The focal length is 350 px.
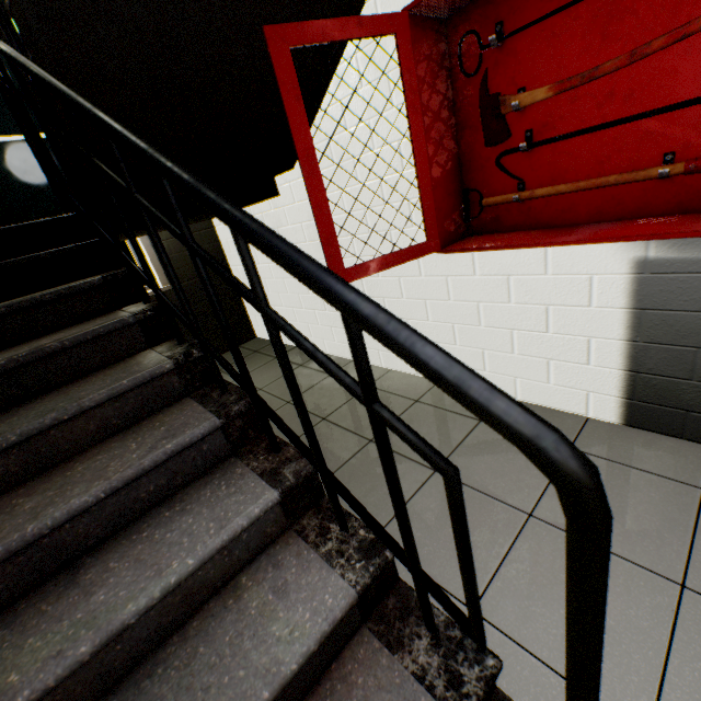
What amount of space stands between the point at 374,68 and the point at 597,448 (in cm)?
240

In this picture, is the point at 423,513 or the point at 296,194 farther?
the point at 296,194

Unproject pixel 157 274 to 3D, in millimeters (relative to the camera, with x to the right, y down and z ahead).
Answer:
(-2190, -862, 3971)

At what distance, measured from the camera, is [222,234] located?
14.1 feet

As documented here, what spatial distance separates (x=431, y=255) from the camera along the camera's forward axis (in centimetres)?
228

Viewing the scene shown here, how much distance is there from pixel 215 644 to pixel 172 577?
0.66ft

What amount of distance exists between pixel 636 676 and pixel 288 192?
11.0ft

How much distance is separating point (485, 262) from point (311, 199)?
43.1 inches

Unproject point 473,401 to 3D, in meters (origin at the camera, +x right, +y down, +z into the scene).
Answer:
(0.16, 0.07, 0.46)

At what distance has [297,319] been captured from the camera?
3.90 m

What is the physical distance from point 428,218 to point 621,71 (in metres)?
0.86

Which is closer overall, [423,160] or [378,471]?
[423,160]

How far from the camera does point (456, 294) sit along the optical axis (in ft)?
7.47

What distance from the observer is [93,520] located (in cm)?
105

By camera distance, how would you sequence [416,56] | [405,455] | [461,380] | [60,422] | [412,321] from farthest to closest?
1. [412,321]
2. [405,455]
3. [416,56]
4. [60,422]
5. [461,380]

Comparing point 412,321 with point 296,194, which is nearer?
point 412,321

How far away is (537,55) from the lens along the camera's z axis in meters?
1.46

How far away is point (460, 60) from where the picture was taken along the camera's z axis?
1.63 metres

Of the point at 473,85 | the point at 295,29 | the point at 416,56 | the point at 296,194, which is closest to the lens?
the point at 295,29

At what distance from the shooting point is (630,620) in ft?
3.77

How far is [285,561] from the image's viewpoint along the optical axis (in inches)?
41.6

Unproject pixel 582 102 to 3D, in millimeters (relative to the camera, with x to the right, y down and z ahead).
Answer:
(944, -1011, 1428)

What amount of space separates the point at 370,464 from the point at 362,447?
0.59 ft
